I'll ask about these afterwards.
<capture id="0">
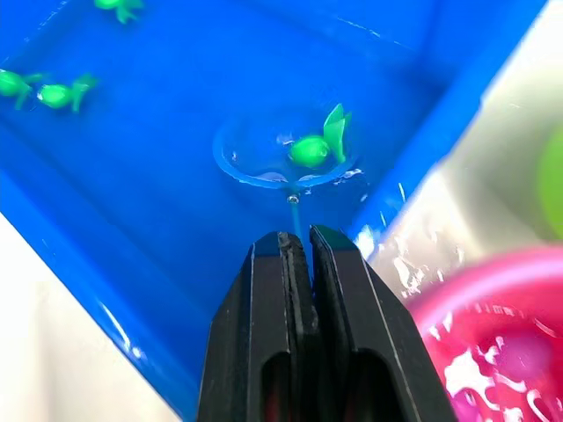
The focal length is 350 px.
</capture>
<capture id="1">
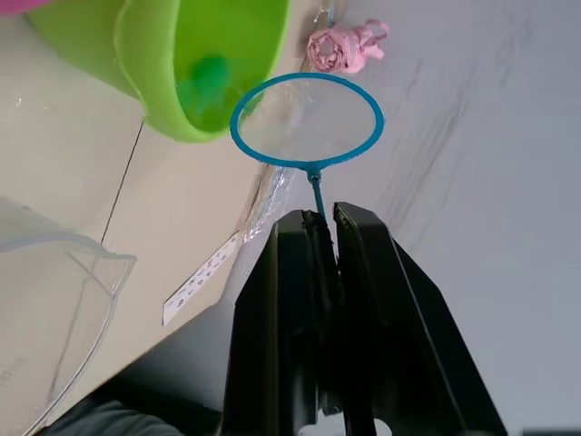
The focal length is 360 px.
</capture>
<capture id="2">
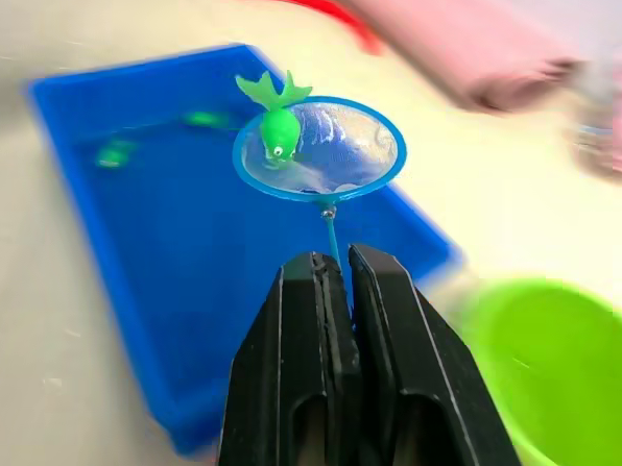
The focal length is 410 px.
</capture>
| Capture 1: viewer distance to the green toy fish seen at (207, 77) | 8.8 in |
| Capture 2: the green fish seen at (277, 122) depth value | 7.3 in |
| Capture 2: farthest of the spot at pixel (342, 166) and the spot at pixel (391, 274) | the spot at pixel (342, 166) |
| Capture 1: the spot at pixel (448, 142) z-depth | 24.5 in |
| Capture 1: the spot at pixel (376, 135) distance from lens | 6.9 in |
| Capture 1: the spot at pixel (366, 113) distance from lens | 7.2 in |
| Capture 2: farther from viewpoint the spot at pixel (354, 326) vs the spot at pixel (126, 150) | the spot at pixel (126, 150) |
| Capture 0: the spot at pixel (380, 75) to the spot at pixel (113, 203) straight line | 6.6 in |
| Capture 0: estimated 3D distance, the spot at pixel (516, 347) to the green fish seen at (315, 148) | 4.9 in |
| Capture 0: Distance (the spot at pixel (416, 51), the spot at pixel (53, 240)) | 7.7 in |
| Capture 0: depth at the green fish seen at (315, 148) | 6.8 in |
